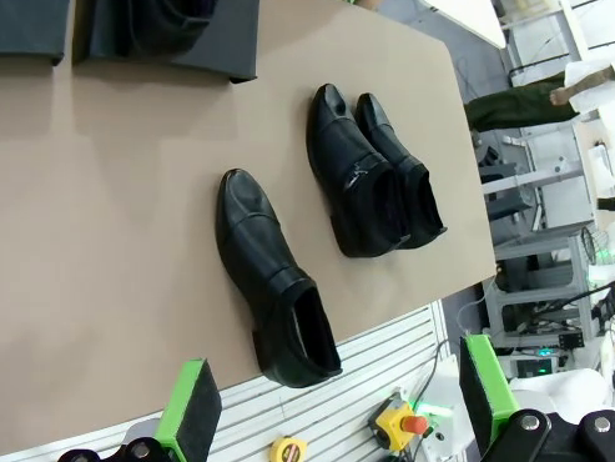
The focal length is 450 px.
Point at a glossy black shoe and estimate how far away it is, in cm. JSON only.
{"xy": [295, 344], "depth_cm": 47.9}
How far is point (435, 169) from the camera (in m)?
0.918
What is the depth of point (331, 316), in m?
0.644
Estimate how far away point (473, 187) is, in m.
1.030
